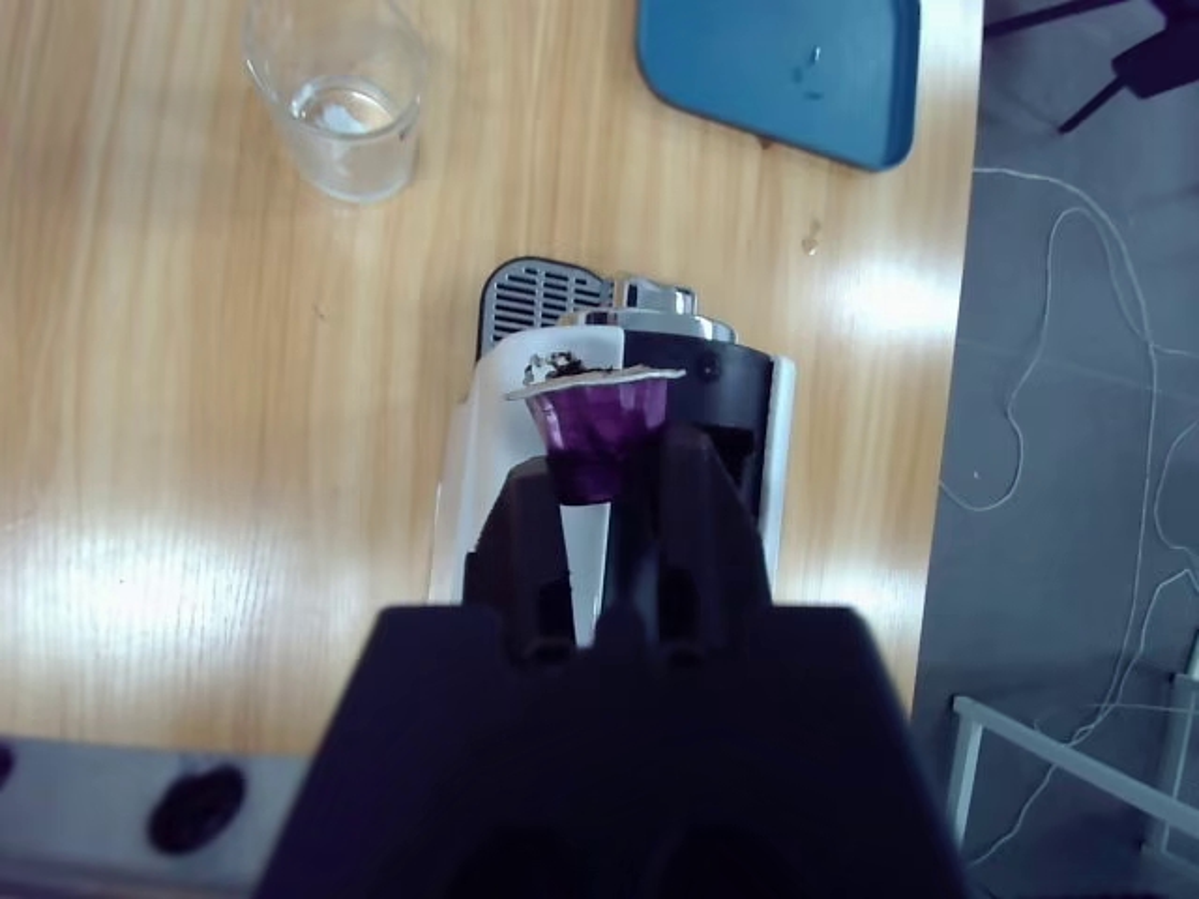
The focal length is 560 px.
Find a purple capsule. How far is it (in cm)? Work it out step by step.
Pixel: (600, 426)
Edges: (593, 371), (616, 494)
Size in pixels = sqrt((616 - 593)^2 + (494 - 371)^2) = 125 px
Actual size: about 2.6 cm
Depth = focal length * actual size / size in pixels = 560 * 2.6 / 125 = 11.6 cm
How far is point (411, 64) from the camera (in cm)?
31.5
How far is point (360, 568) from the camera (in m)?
0.327
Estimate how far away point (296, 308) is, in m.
0.305
